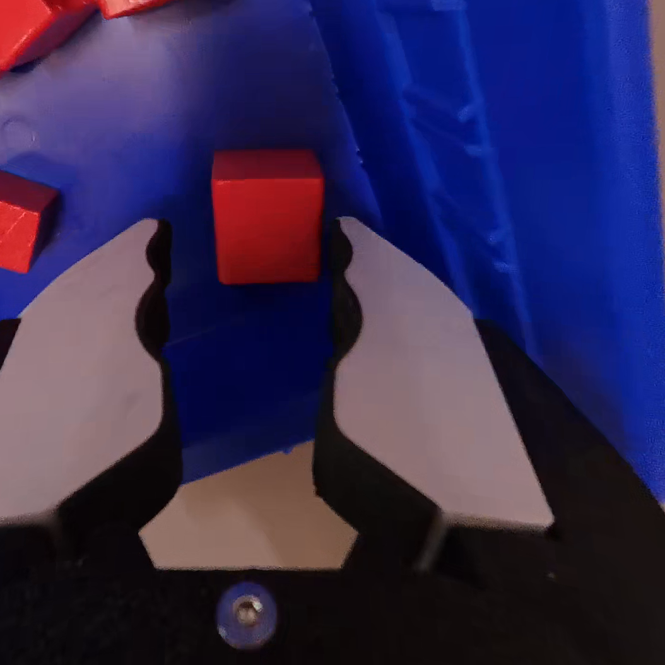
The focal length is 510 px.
Q: What's the depth of the spot at pixel 84,48 in this frame?
A: about 4.8 inches
Q: What depth would a depth sensor at the camera report for the spot at pixel 451,155?
A: about 3.8 inches
Q: Which one is closer to the lens, the spot at pixel 185,524 or the spot at pixel 554,107, in this image?
A: the spot at pixel 554,107
Q: How far is the spot at pixel 478,99 from me, looking through this camera?
A: about 3.1 inches
Q: For this image, is the spot at pixel 450,430 less than 1 inch away from the camera? Yes or no?
A: no
